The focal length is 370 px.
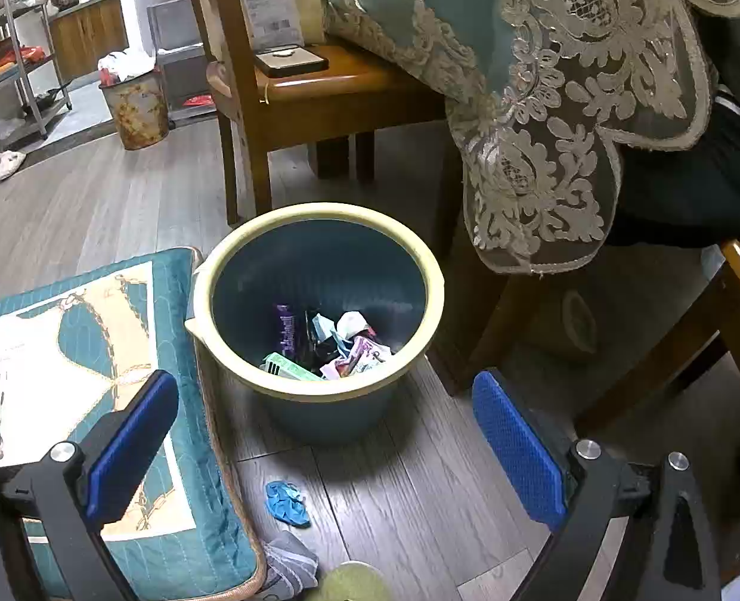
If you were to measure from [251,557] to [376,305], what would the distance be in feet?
1.228

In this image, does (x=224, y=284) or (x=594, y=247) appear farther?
(x=224, y=284)

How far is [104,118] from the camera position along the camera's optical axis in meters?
1.407

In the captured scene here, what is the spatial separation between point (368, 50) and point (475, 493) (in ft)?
2.254

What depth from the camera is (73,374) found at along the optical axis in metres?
0.305

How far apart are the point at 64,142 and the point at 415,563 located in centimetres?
212.7

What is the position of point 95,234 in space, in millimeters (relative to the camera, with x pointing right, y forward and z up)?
(-749, 792, 171)

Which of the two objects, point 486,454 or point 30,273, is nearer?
point 486,454

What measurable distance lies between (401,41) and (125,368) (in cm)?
47.9

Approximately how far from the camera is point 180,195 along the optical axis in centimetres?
91.3

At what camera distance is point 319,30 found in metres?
0.481

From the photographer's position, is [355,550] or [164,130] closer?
[355,550]

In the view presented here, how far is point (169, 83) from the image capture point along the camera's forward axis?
1.137 metres

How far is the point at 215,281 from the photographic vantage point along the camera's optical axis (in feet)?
1.230

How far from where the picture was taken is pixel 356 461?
507mm

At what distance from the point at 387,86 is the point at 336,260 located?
0.243 m

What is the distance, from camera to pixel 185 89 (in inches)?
47.38

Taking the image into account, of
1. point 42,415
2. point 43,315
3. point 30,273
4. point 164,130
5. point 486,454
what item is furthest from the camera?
point 164,130

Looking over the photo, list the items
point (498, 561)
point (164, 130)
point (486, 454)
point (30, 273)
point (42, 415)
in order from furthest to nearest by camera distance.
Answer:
point (164, 130), point (30, 273), point (486, 454), point (498, 561), point (42, 415)

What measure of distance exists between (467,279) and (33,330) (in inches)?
22.79

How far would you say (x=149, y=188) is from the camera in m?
0.940

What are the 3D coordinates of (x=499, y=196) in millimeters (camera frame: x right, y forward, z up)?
(121, 314, 93)

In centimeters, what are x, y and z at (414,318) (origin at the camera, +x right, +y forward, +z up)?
(5.3, 44.1, -2.1)
